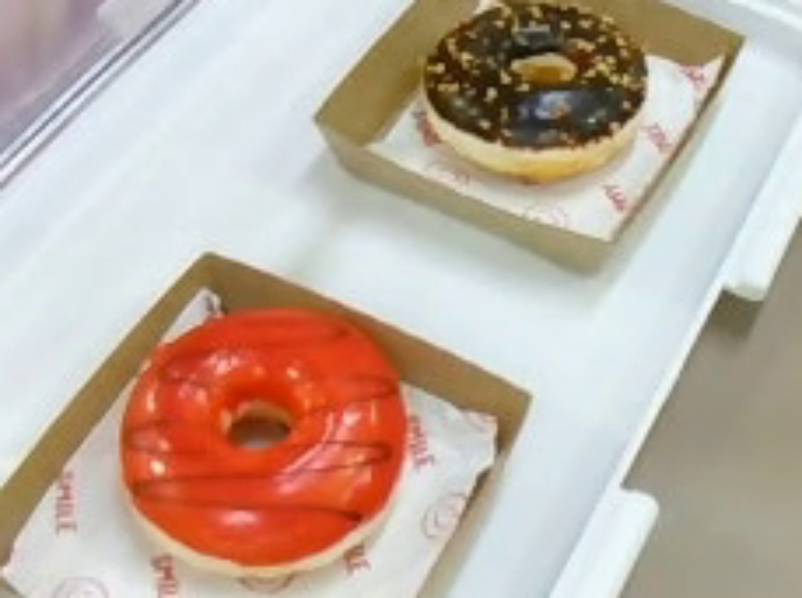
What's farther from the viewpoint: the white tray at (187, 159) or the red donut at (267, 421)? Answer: white tray
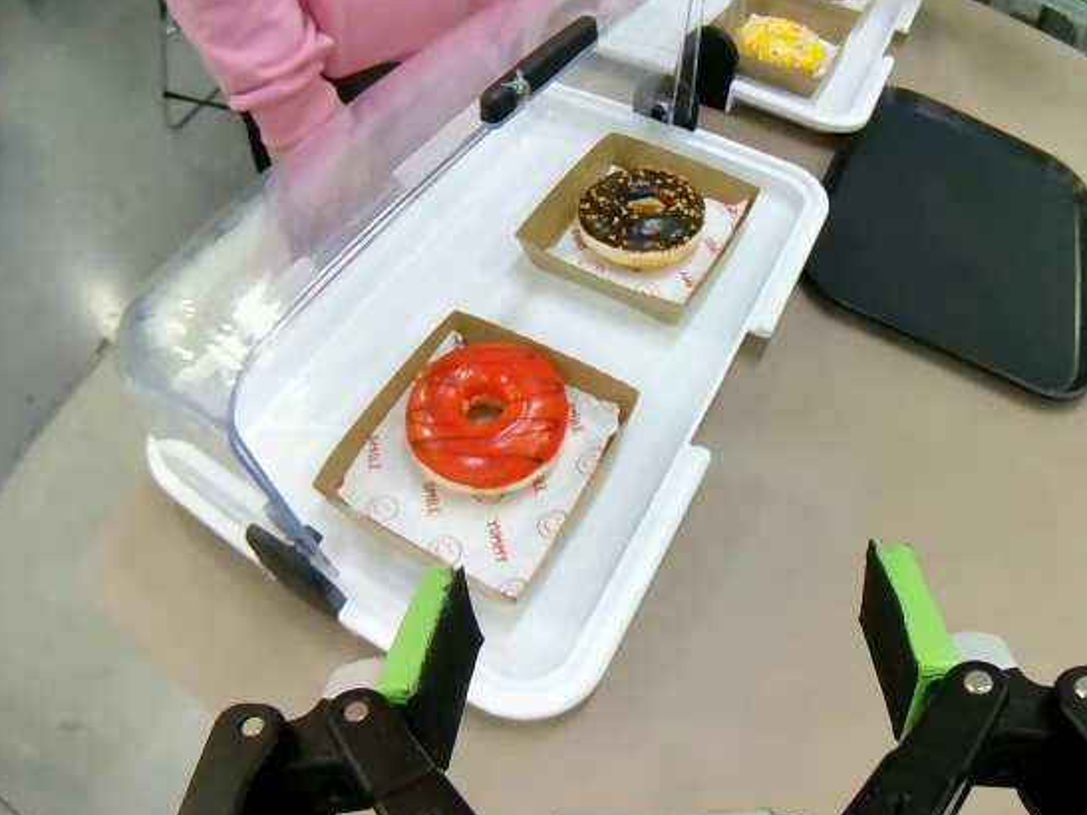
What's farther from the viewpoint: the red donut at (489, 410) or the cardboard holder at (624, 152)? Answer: cardboard holder
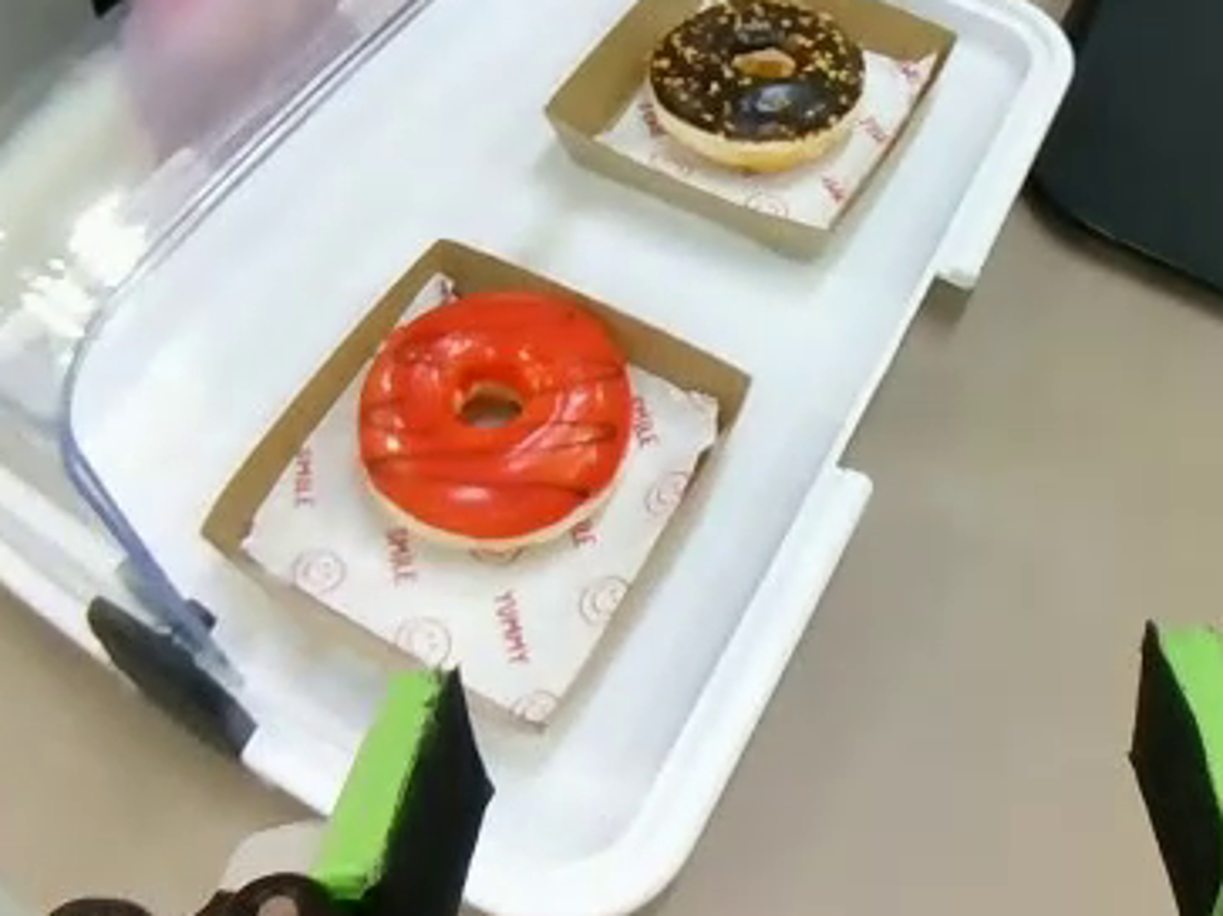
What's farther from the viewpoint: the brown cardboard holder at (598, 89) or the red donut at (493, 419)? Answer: brown cardboard holder
